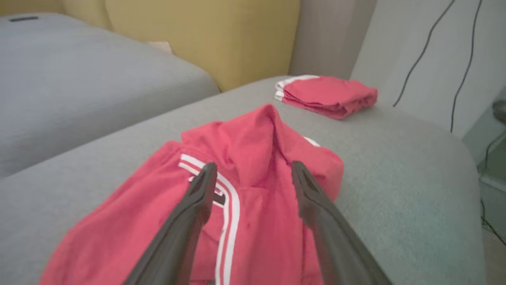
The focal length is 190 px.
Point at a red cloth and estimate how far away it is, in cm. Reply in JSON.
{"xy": [331, 96], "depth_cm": 37.5}
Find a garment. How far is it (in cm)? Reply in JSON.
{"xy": [255, 246], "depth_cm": 11.9}
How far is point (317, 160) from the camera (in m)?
0.17
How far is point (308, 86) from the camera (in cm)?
41.7
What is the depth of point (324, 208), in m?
0.07
